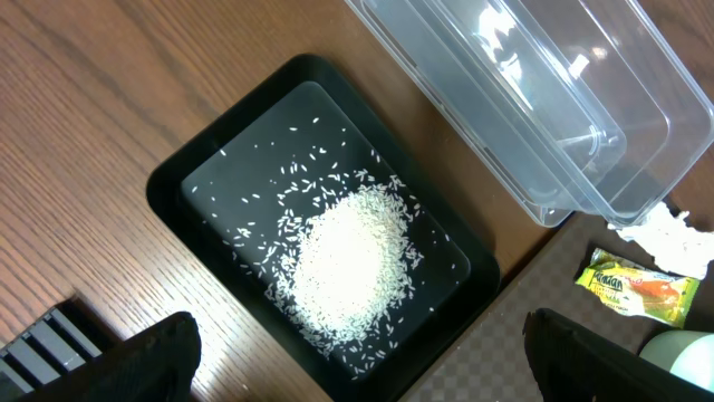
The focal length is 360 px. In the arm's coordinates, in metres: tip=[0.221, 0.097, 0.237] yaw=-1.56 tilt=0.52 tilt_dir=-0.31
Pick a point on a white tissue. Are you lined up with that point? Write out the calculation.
White tissue: pixel (681, 246)
Spot straight below the gripper: (310, 246)
Error right in the picture ~ 0.392 m
Error up in the picture ~ 0.000 m
Picture right, in the arm's axes = (cos(yaw), sin(yaw)) = (cos(-1.56), sin(-1.56)) = (0.011, -1.000)
Picture up, in the arm's axes = (-sin(yaw), cos(yaw)) = (1.000, 0.011)
Move = error right * picture right + error up * picture up = 0.392 * (0.011, -1.000) + 0.000 * (1.000, 0.011) = (0.004, -0.392) m
Target = tip + move = (0.221, 0.097) + (0.004, -0.392) = (0.225, -0.295) m
Length of the move = sqrt(0.004**2 + (-0.392)**2) = 0.392 m
Lined up (within 0.02 m)? 0.392 >= 0.02, so no
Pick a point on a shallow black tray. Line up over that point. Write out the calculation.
Shallow black tray: pixel (224, 168)
Spot straight below the gripper: (310, 246)
Error right in the picture ~ -0.077 m
Error up in the picture ~ 0.070 m
Picture right, in the arm's axes = (cos(yaw), sin(yaw)) = (cos(-1.56), sin(-1.56)) = (0.011, -1.000)
Picture up, in the arm's axes = (-sin(yaw), cos(yaw)) = (1.000, 0.011)
Move = error right * picture right + error up * picture up = -0.077 * (0.011, -1.000) + 0.070 * (1.000, 0.011) = (0.069, 0.078) m
Target = tip + move = (0.221, 0.097) + (0.069, 0.078) = (0.290, 0.175) m
Length of the move = sqrt(0.069**2 + 0.078**2) = 0.104 m
Lined up before the move (within 0.02 m)? 0.104 >= 0.02, so no
